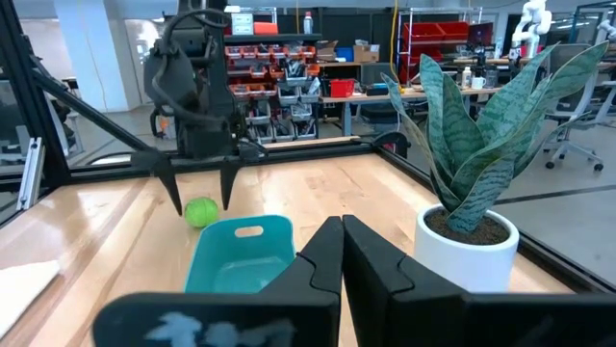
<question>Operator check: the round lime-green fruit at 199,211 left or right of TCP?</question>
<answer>left</answer>
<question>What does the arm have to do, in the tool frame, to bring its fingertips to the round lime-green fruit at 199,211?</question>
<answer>17.6 cm left / 15.8 cm down / 32.1 cm forward</answer>
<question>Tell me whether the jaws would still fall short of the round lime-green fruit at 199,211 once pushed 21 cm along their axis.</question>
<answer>yes</answer>
